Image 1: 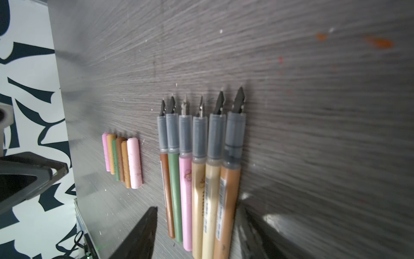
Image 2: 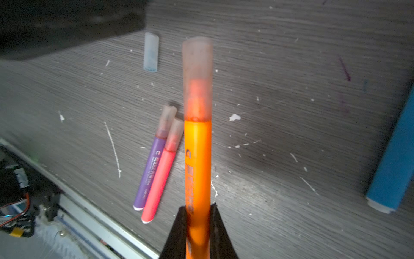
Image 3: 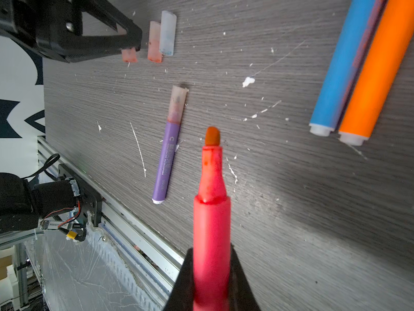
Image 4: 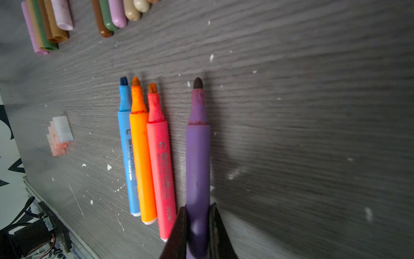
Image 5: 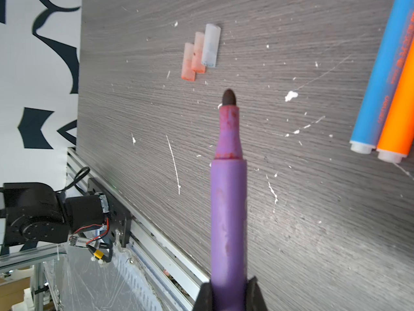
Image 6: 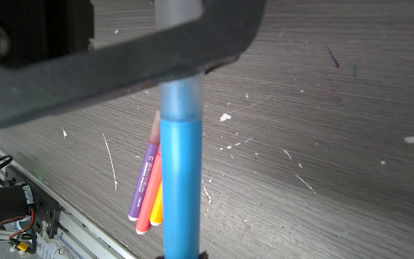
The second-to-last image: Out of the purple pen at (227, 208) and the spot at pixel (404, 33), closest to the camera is the purple pen at (227, 208).
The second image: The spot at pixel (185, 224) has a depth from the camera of 7.5 centimetres.
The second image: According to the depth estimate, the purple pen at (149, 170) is 17.3 centimetres from the camera.
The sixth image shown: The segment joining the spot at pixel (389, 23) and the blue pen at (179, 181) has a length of 18.7 centimetres.
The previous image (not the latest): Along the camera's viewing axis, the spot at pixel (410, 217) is 11.6 centimetres out.
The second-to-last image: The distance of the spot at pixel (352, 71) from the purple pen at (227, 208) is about 13.5 centimetres.
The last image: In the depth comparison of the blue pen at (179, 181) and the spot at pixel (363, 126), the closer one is the blue pen at (179, 181).
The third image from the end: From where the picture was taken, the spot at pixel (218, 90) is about 8.7 centimetres away.
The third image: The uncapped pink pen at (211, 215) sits 6.2 centimetres from the camera.
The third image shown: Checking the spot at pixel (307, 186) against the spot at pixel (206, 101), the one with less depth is the spot at pixel (307, 186).
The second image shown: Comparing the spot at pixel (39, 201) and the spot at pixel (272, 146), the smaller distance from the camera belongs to the spot at pixel (272, 146).
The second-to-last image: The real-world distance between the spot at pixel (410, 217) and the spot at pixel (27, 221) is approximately 44.1 centimetres.
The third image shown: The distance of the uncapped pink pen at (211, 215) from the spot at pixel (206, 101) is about 13.4 centimetres.
